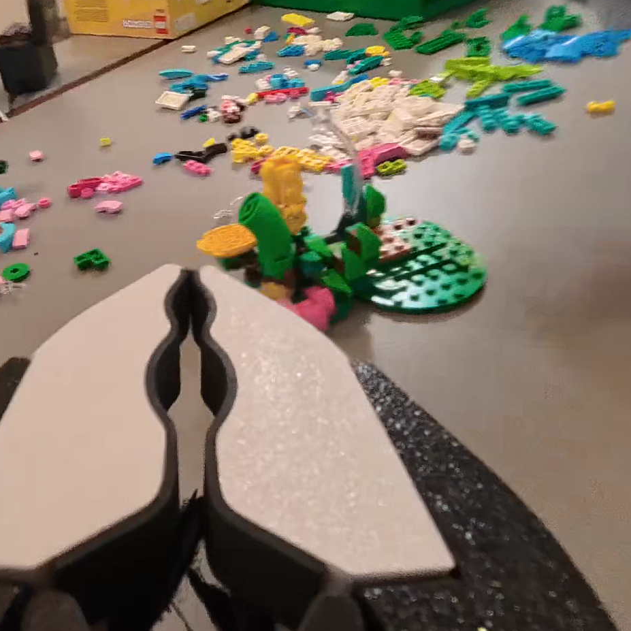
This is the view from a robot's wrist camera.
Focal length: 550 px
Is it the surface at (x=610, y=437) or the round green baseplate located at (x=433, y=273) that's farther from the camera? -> the round green baseplate located at (x=433, y=273)
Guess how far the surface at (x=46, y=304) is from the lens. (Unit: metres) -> 0.262 m
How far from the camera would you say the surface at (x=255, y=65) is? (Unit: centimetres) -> 51.9 cm
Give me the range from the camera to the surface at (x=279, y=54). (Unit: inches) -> 21.6 in
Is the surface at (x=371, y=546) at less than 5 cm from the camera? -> no
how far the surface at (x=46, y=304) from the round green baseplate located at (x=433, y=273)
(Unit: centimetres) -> 19.1 cm
